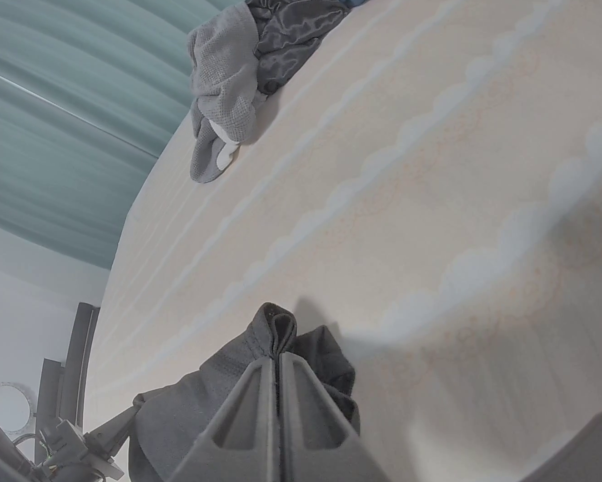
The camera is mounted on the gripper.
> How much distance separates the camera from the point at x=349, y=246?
About 124 millimetres from the camera.
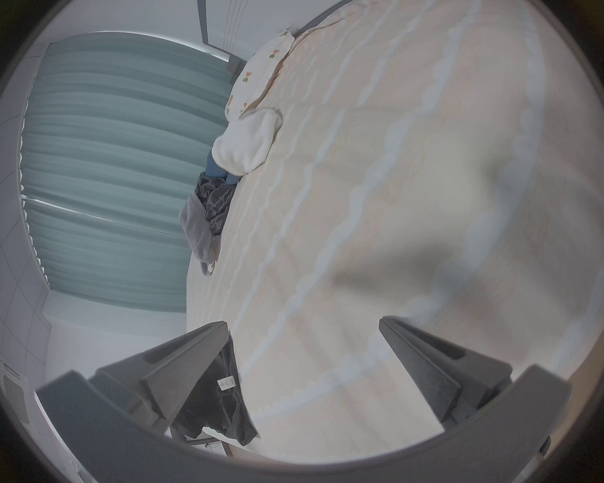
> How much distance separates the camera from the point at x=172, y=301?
About 2074 millimetres from the camera.
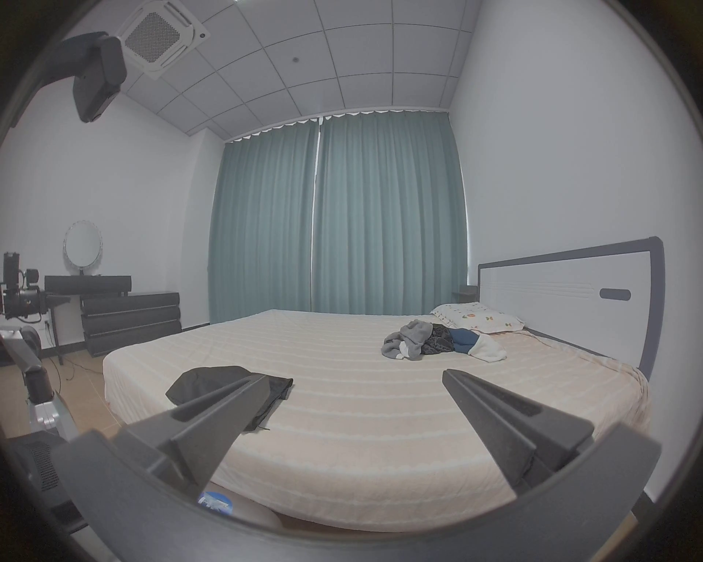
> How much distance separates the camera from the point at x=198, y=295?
About 2162 millimetres from the camera.
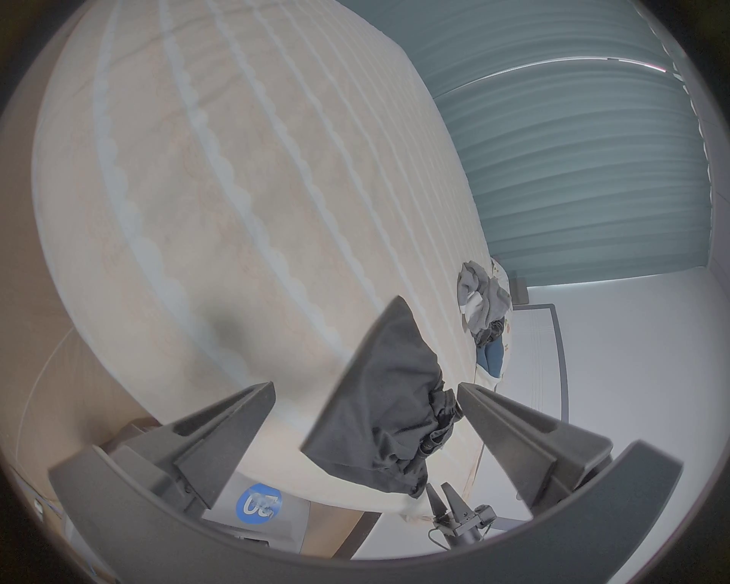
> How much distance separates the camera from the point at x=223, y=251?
About 118 millimetres from the camera.
